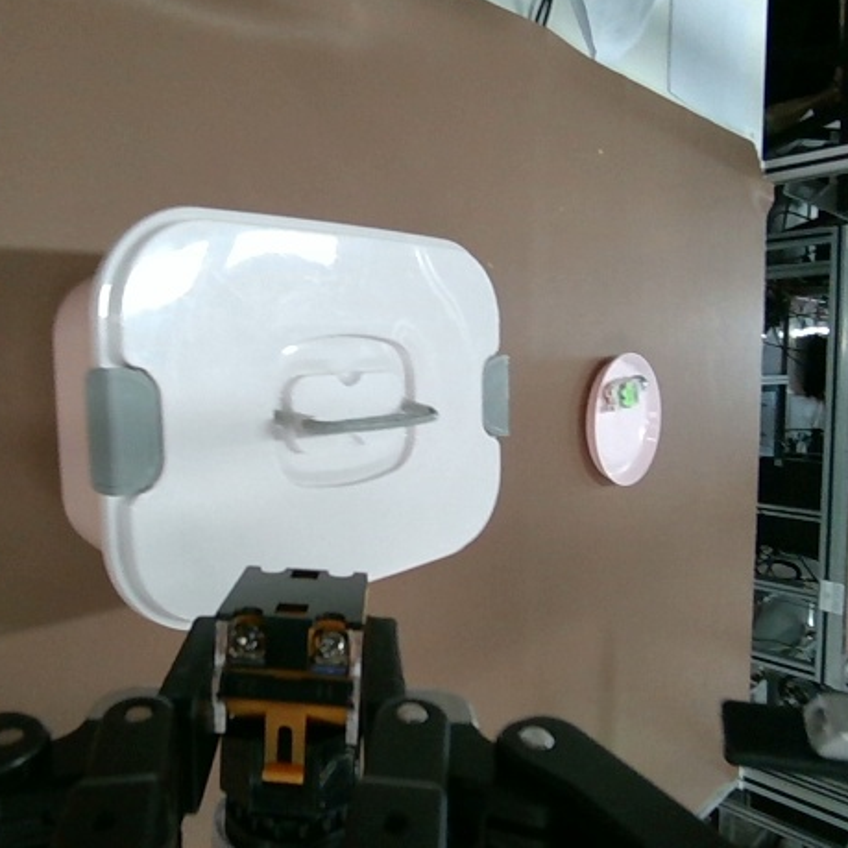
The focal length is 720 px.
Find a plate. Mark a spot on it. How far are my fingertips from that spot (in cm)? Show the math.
Where the fingertips would meet: pixel (291, 683), depth ≈ 16.4 cm
Plate: pixel (623, 412), depth ≈ 97.4 cm
Ahead = object depth − fingertip depth = 97.4 − 16.4 = 81.0 cm
Right of the fingertips ≈ 40.1 cm
Down from the fingertips ≈ -6.2 cm
Distance = √(ahead² + right² + down²) = √(81.0² + 40.1² + (-6.2)²) = 90.6 cm
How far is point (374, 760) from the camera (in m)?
0.104
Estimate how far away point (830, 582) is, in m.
1.778
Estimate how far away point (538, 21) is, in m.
0.839
